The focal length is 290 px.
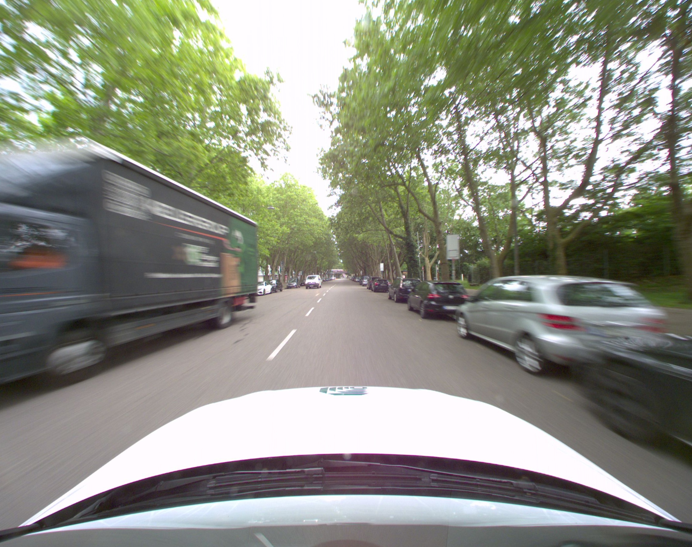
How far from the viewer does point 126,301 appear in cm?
532

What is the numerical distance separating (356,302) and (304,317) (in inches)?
247

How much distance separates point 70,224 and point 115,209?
0.89 metres

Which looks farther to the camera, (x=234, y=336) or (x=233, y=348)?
(x=234, y=336)

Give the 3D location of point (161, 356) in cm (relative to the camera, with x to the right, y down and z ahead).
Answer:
(-378, 167, 589)

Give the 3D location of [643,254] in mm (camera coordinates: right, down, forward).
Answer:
(17755, -1135, 17931)

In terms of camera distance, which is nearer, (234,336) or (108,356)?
(108,356)

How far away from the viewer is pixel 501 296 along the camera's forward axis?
596 centimetres

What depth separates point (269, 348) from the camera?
6.36 meters

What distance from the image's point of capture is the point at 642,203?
67.6 ft

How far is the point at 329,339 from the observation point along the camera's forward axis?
718 cm

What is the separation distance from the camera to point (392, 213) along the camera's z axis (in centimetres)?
3517

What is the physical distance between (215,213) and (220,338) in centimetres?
368

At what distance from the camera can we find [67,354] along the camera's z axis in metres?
4.29

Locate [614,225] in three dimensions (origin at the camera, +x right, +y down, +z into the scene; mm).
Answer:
(16377, -2868, 18303)

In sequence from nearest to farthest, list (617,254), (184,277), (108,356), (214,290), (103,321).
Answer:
(108,356) < (103,321) < (184,277) < (214,290) < (617,254)

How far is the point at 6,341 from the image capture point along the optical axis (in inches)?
141

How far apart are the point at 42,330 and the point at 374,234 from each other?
37.7 metres

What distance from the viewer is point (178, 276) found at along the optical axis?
21.9 feet

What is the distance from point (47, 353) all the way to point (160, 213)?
320 centimetres

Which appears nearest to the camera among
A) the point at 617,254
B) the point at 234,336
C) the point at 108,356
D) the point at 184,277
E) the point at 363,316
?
the point at 108,356

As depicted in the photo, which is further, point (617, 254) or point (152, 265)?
point (617, 254)

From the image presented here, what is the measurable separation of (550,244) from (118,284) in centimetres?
2209
